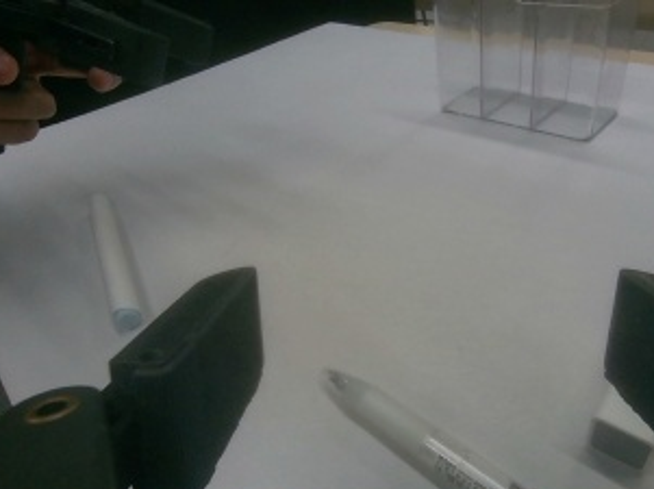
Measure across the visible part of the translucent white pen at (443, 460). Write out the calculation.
Actual size ≈ 1.6 cm
Opposite edges: (431, 480), (456, 442)
Size in the image = √((456 − 431)² + (480 − 442)²) = 45 px
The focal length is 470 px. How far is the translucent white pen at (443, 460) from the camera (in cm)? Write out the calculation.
Depth = focal length × actual size ÷ size in the image = 470 × 1.6 ÷ 45 = 16.7 cm
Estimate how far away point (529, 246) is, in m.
0.250
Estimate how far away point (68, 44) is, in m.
0.210
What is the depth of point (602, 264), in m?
0.233
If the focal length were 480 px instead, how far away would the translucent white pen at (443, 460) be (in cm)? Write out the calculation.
Depth = focal length × actual size ÷ size in the image = 480 × 1.6 ÷ 45 = 17.1 cm
